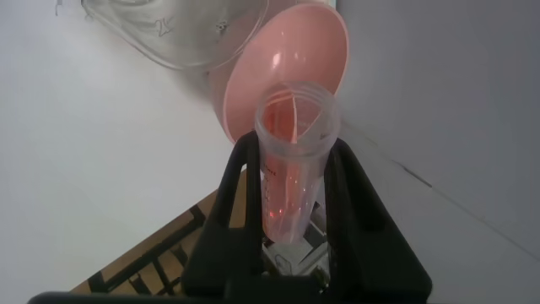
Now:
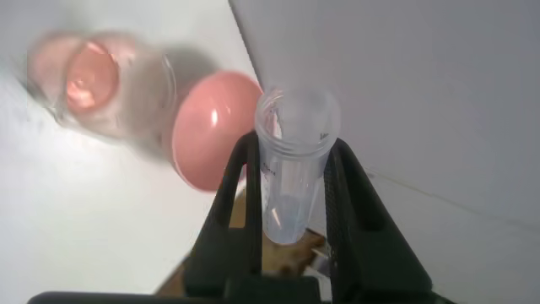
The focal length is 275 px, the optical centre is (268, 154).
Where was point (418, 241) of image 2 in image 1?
[443, 259]
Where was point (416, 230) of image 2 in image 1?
[445, 249]
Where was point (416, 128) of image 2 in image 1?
[523, 150]
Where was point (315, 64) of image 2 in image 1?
[425, 29]
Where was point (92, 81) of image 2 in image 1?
out of view
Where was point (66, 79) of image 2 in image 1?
out of view
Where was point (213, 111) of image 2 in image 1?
[279, 51]
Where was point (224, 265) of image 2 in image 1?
on the gripper
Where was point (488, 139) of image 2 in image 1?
out of view
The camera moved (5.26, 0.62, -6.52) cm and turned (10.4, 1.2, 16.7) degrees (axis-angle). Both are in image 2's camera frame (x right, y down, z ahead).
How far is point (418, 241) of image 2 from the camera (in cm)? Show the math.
Same point in image 1: (443, 259)
Lens distortion: small
Without the rotation = (443, 259) rotated by (-10.4, -1.2, -16.7) degrees = (479, 259)
Disparity in x = 479 - 418 = 61 px
Pixels from centre = 479 - 268 = 211 px
Depth = (focal length * move right - pixels from centre * move ahead) / disparity = (275 * 5.26 - 211 * (-6.52)) / 61 = (1446.5 - (-1375.72)) / 61 = 2822.22 / 61 = 46.3 cm
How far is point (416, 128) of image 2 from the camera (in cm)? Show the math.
Same point in image 1: (523, 150)
Lens distortion: small
Without the rotation = (523, 150) rotated by (-10.4, -1.2, -16.7) degrees = (506, 128)
Disparity in x = 506 - 416 = 90 px
Pixels from centre = 506 - 268 = 238 px
Depth = (focal length * move right - pixels from centre * move ahead) / disparity = (275 * 5.26 - 238 * (-6.52)) / 90 = (1446.5 - (-1551.76)) / 90 = 2998.26 / 90 = 33.3 cm
